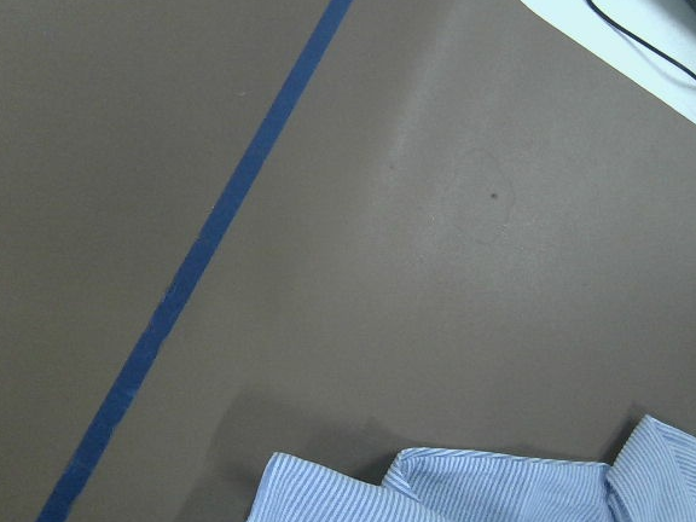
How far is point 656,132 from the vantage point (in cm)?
34.6

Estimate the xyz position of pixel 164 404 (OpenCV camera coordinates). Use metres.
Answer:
(-0.078, 0.061, 0.238)

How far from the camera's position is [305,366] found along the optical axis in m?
0.259

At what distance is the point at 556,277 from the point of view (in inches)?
12.10

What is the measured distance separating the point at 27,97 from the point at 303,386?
17.6 centimetres

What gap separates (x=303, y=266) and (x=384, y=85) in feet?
0.351

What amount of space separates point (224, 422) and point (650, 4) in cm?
51.2

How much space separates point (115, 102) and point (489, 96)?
0.639ft

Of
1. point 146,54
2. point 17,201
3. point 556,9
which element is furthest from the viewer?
point 556,9

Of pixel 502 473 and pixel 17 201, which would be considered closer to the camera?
pixel 17 201

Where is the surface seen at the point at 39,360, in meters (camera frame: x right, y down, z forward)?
(-0.126, 0.041, 0.227)

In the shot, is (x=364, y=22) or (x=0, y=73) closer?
(x=0, y=73)

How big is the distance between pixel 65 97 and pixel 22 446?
14.9cm

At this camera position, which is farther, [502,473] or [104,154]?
[502,473]

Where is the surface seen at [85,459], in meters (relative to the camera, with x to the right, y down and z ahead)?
(-0.107, 0.081, 0.226)

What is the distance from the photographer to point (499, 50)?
1.054 feet

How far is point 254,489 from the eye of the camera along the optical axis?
0.244 metres

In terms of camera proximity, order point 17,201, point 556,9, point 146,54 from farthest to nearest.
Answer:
point 556,9 → point 146,54 → point 17,201

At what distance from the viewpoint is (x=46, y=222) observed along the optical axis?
23.7 centimetres

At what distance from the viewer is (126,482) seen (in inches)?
9.02

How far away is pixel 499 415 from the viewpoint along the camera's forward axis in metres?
0.284

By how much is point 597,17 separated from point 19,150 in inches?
18.09

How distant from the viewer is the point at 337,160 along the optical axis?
11.07 inches
